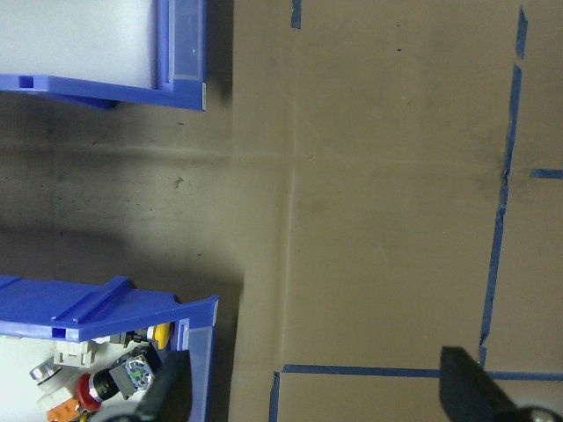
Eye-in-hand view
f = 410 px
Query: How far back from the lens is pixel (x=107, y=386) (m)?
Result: About 0.412 metres
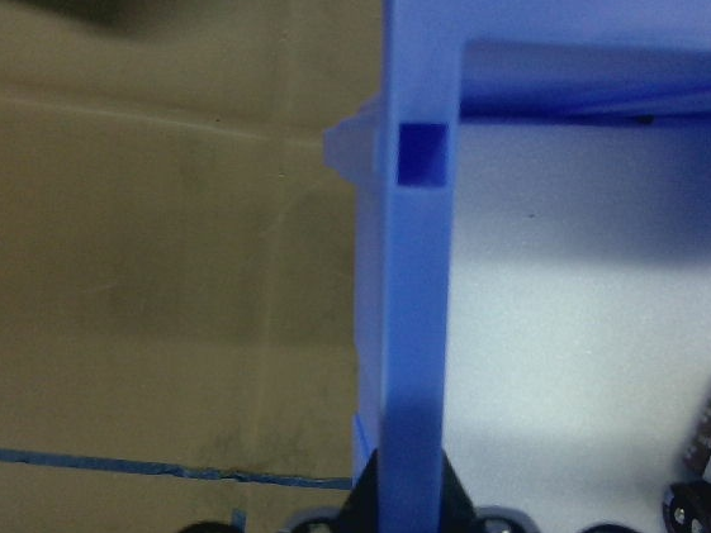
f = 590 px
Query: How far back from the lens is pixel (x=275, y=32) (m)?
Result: About 0.336 metres
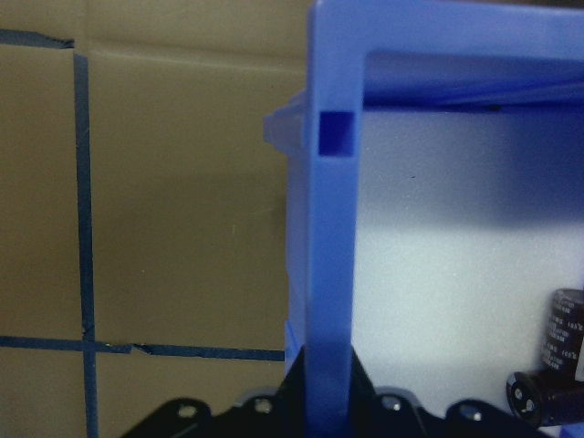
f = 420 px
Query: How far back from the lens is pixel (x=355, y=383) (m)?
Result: About 0.127 metres
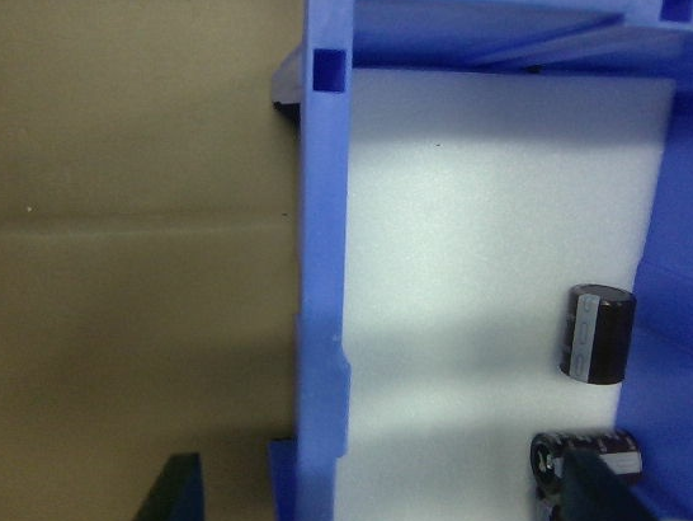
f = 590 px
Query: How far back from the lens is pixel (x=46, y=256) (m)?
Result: About 0.275 metres
